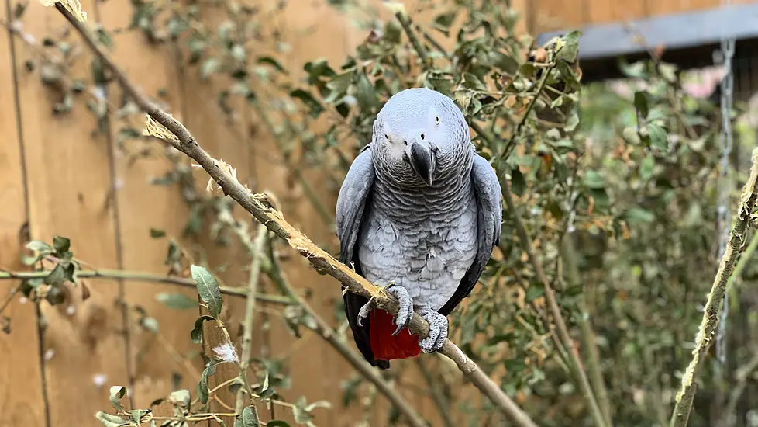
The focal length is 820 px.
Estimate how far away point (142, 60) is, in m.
1.110
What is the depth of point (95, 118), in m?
1.052
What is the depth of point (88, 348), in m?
1.019
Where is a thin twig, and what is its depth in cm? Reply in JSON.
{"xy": [250, 310], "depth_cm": 84.9}
